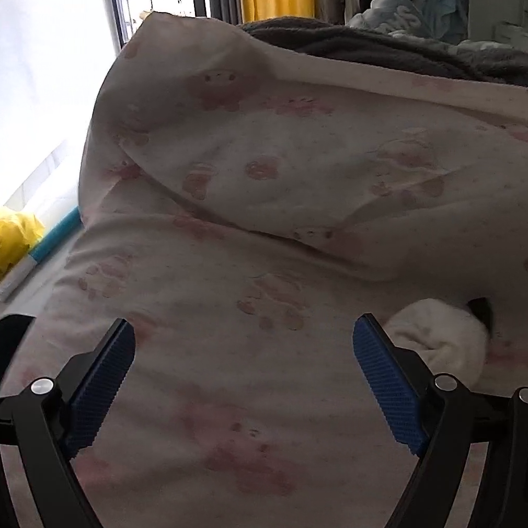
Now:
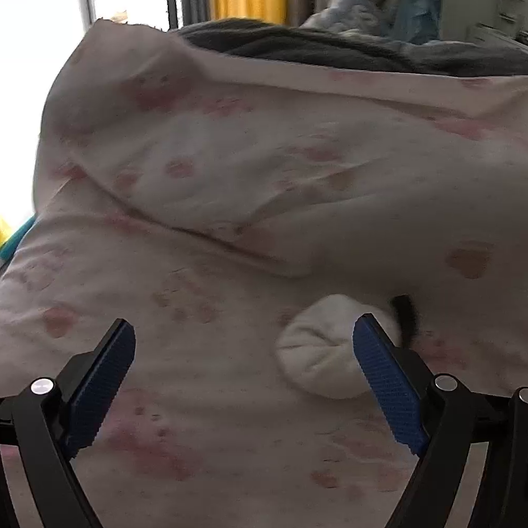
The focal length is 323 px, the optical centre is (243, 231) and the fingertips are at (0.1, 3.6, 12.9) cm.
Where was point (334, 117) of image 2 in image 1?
[420, 123]
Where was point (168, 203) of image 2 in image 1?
[250, 205]
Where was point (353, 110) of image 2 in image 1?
[437, 116]
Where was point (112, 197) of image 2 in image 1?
[176, 199]
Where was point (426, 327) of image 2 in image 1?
[498, 328]
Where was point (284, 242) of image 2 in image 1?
[375, 247]
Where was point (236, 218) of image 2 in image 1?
[327, 223]
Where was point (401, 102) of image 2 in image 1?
[477, 110]
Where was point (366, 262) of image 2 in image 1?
[453, 267]
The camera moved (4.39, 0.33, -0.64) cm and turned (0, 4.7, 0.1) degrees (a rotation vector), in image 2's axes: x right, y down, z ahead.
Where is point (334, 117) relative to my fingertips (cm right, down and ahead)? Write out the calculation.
Same point in image 1: (420, 123)
Lens distortion: too large to triangulate
Depth by eye ≈ 20.8 cm
Right of the camera ≈ 6.3 cm
Down from the camera ≈ -7.9 cm
From the fingertips = (right, down, depth) − fingertips = (6.3, -7.9, 20.8) − (0.1, 3.6, 12.9) = (6.2, -11.5, 7.9) cm
Is that point where the fingertips would close? no
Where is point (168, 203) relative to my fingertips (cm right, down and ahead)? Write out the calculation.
Same point in image 1: (250, 205)
Lens distortion: small
Corrected for the turn = (250, 205) rotated by (0, -4.7, -0.1) degrees = (223, 205)
Shift in x = 223 − 168 = 55 px
Pixels from centre = 223 − 243 = -20 px
Depth = (focal length × move right − pixels from centre × move ahead) ÷ shift = (323 × 4.39 − (-20) × (-0.64)) ÷ 55 = (1417.97 − 12.8) ÷ 55 = 1405.17 ÷ 55 = 25.5 cm
Right of the camera ≈ -6.2 cm
Down from the camera ≈ -2.3 cm
From the fingertips = (right, down, depth) − fingertips = (-6.2, -2.3, 25.5) − (0.1, 3.6, 12.9) = (-6.3, -5.9, 12.6) cm
Is that point where the fingertips would close? no
